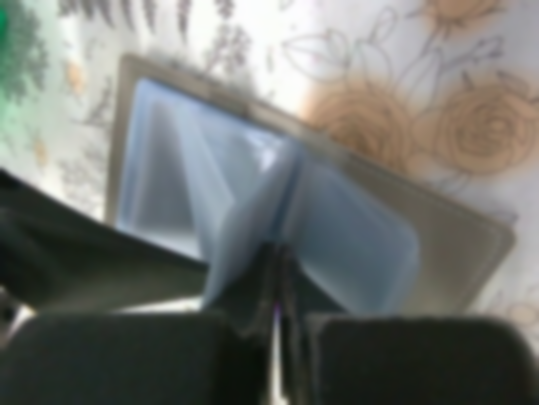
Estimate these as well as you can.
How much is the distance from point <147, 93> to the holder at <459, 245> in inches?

about 5.6 inches

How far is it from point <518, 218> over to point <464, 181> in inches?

about 0.8 inches

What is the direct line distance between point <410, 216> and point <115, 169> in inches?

about 5.9 inches

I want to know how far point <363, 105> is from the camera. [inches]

about 4.8 inches

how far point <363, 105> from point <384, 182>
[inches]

about 1.1 inches

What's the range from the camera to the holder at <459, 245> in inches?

about 4.7 inches

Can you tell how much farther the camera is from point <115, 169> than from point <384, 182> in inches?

about 2.8 inches

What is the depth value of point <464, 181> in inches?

about 4.5 inches

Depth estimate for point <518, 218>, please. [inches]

about 4.3 inches

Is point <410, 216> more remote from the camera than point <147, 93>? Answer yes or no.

no

